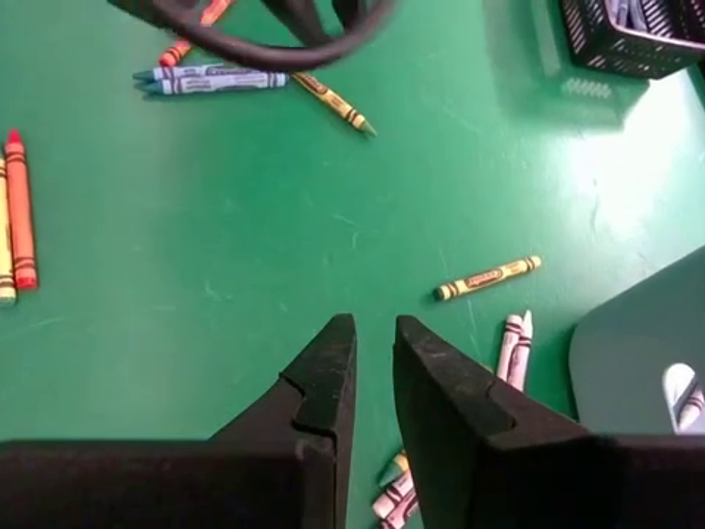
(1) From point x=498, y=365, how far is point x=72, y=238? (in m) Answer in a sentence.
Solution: The distance separating point x=498, y=365 and point x=72, y=238 is roughly 0.251 m.
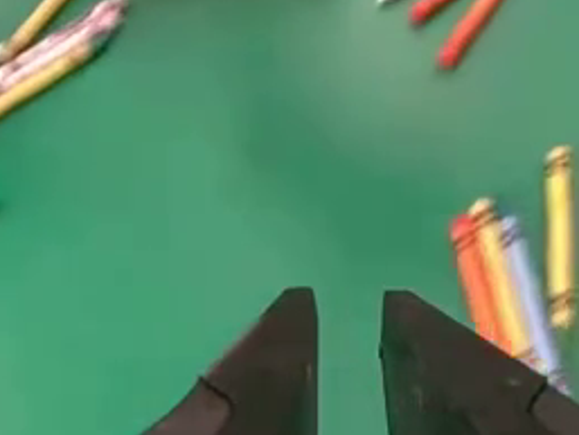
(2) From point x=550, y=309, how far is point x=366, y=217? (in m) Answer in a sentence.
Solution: The distance separating point x=550, y=309 and point x=366, y=217 is roughly 0.085 m.
